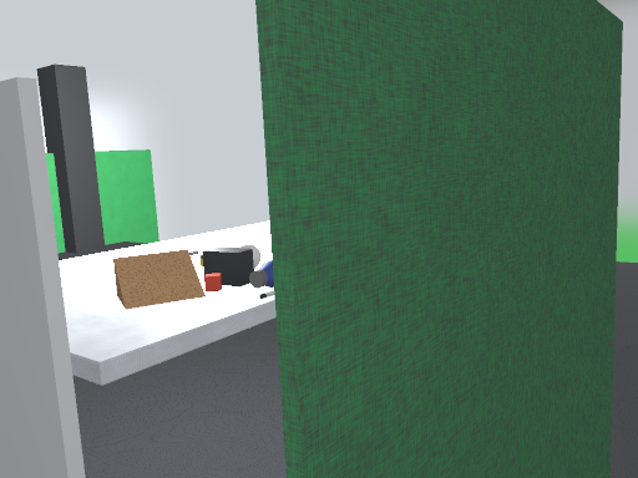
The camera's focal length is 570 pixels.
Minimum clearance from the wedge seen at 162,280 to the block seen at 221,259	0.026 m
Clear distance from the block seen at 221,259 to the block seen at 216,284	0.015 m
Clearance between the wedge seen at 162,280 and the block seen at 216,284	0.008 m
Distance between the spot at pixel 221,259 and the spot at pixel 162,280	0.116 m
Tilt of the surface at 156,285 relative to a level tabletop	32 deg
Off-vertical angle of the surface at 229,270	0 deg
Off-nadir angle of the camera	81 deg
